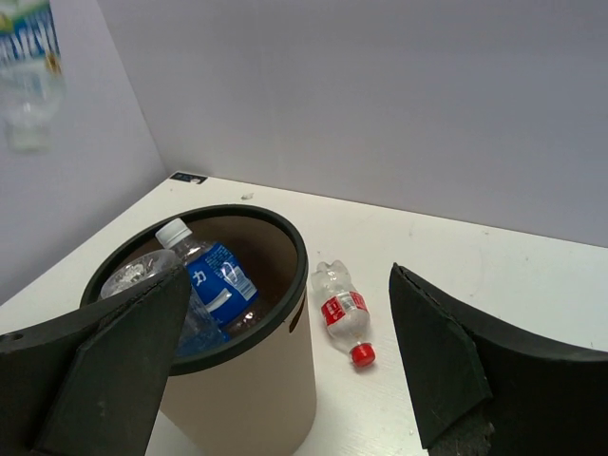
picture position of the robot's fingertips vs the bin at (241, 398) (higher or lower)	higher
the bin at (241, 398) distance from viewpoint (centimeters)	30.3
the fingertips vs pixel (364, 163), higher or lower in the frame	lower
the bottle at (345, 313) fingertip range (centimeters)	37.7
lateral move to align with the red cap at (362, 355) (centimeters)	right 8.1
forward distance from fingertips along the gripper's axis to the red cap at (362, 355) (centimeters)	10.1
